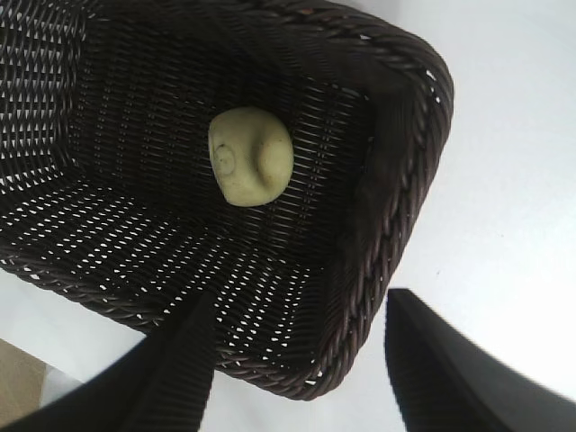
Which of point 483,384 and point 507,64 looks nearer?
point 483,384

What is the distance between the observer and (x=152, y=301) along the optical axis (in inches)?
10.44

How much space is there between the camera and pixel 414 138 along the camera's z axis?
208 millimetres

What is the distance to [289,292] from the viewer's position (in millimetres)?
303

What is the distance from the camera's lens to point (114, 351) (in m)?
0.384

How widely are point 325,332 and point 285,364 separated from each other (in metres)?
0.027

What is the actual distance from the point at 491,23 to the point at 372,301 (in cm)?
19.5

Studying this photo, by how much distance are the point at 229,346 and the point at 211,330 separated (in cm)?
13.8

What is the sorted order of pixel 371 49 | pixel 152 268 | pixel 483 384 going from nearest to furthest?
pixel 483 384, pixel 371 49, pixel 152 268

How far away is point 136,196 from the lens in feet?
1.148

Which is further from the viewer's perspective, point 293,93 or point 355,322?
point 293,93

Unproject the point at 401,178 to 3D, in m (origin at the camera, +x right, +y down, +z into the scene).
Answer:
(0.051, -0.012, 0.211)

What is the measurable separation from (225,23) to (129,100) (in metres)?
0.125

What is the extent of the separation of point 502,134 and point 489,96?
0.026 metres

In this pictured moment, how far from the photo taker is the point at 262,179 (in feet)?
0.967

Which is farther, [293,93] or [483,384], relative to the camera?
[293,93]

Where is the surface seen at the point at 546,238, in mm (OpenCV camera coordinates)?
(166, 22, 303)

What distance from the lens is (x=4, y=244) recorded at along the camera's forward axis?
0.904 ft

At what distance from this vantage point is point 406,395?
0.338 feet

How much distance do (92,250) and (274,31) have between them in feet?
0.570

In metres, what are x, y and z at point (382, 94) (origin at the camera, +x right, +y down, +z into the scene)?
(0.054, -0.066, 0.276)

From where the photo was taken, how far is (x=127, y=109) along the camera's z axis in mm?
341

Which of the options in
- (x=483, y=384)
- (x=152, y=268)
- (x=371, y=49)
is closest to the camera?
(x=483, y=384)
